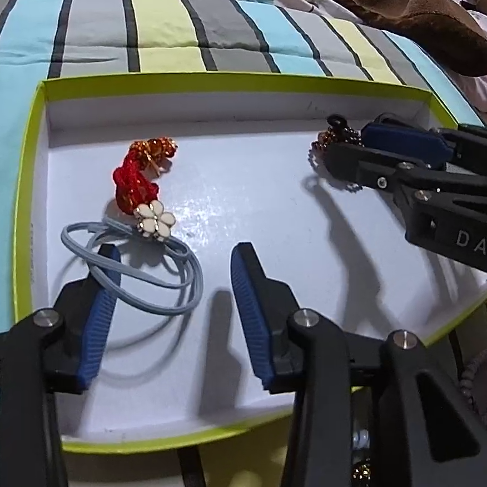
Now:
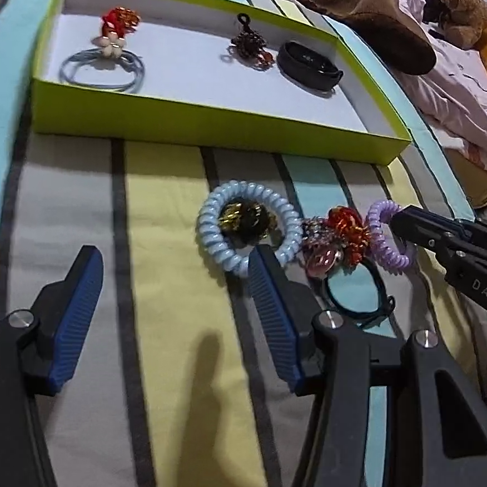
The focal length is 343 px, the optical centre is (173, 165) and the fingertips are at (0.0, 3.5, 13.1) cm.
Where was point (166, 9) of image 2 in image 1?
[210, 105]
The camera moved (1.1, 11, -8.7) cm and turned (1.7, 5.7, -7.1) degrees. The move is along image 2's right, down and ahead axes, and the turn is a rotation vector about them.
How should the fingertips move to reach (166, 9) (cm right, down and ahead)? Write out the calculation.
Same point in image 1: (210, 105)
Lens distortion: too large to triangulate
Estimated depth ≈ 27.3 cm
Right of the camera ≈ -0.6 cm
Down from the camera ≈ -13.4 cm
Offset = (right, down, depth) − fingertips = (-0.6, -13.4, 27.3) − (0.0, 3.5, 13.1) = (-0.6, -16.9, 14.2) cm
Between the fingers? no
